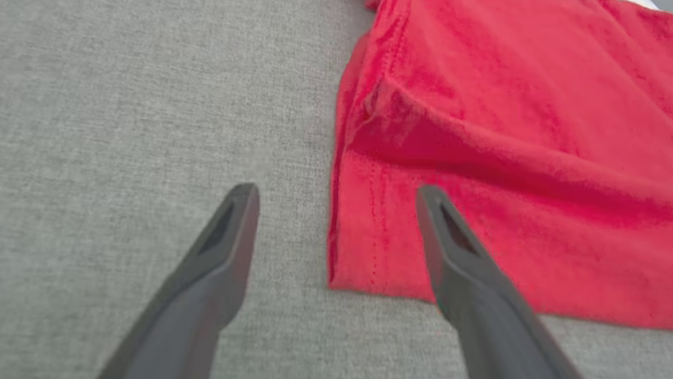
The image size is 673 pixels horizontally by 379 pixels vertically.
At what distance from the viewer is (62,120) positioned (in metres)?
0.148

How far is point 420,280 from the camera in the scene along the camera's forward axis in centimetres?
14.2

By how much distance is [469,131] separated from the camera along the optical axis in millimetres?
158

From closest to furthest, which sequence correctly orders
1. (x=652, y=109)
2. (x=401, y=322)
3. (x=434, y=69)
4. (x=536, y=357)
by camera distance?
(x=536, y=357) < (x=401, y=322) < (x=434, y=69) < (x=652, y=109)

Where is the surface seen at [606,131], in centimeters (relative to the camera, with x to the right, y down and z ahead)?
(13.7, -2.9, 20.6)

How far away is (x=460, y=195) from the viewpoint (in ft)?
0.547

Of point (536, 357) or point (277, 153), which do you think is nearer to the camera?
point (536, 357)

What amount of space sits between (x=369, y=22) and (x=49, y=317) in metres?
0.183

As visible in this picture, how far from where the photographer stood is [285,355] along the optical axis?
0.127 m

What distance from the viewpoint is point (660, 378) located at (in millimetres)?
149

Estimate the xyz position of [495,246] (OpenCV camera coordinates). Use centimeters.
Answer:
(6.1, 2.2, 16.0)

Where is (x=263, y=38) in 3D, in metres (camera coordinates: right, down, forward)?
(-0.033, -0.069, 0.190)

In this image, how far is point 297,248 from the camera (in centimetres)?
14.3

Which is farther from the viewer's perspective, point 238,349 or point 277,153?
point 277,153

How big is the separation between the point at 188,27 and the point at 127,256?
0.106 metres

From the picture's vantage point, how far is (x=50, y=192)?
135 millimetres

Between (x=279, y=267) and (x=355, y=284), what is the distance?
2.5 cm

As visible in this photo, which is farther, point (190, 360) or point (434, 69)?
point (434, 69)

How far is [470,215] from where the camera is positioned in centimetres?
16.3

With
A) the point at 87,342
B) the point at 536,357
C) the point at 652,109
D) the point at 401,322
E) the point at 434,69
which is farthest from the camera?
the point at 652,109

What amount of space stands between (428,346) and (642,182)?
0.127 metres

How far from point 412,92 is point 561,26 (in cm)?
14.8

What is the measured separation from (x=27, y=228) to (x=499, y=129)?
18.4 cm
